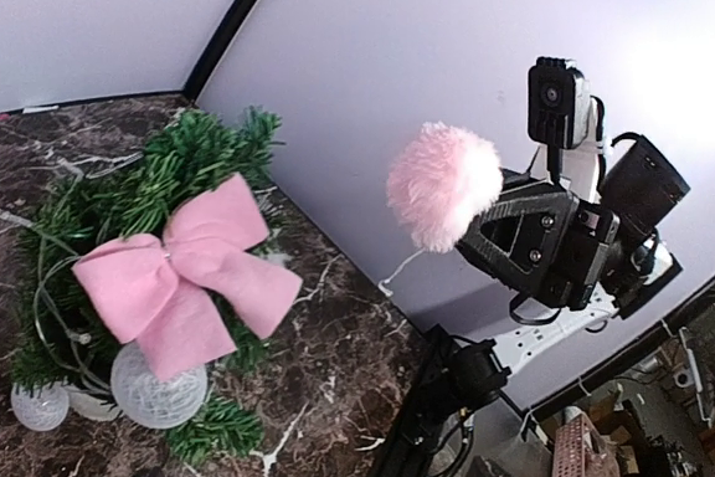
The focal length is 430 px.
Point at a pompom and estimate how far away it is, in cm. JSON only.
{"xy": [447, 179], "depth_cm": 17.9}
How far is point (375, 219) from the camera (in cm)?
80.4
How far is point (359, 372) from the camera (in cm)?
60.1
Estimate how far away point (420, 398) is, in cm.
61.7
